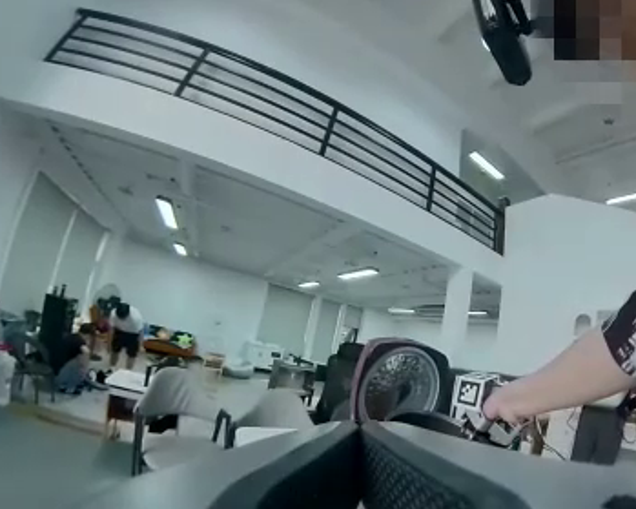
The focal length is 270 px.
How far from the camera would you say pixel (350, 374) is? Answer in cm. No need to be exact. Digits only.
236
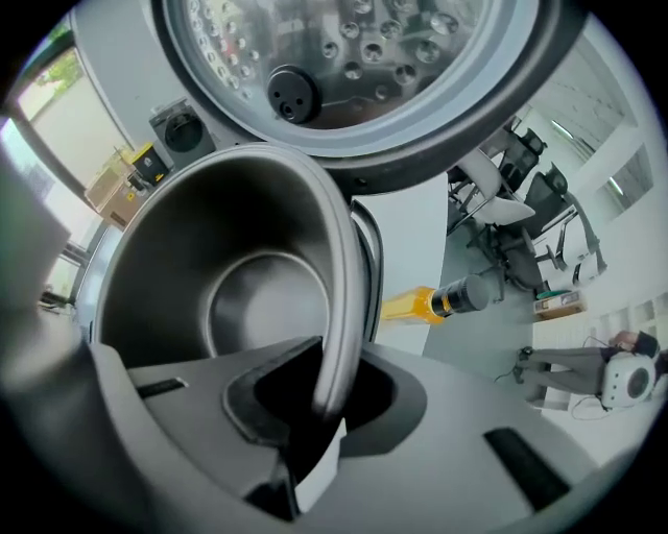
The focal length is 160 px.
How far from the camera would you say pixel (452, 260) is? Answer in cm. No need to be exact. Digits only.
124
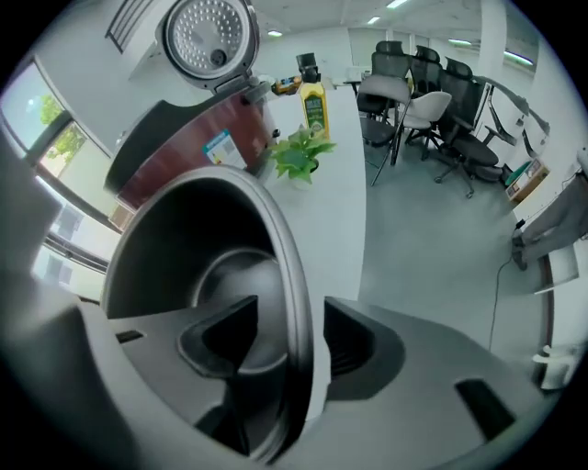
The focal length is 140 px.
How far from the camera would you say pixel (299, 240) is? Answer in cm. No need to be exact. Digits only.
21
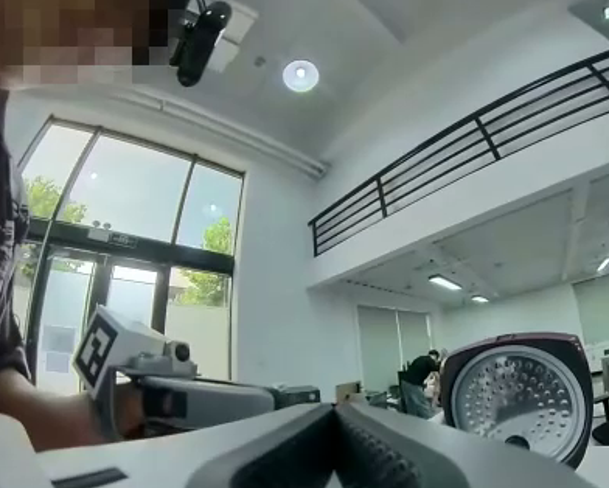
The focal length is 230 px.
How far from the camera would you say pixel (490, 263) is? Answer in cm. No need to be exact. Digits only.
349
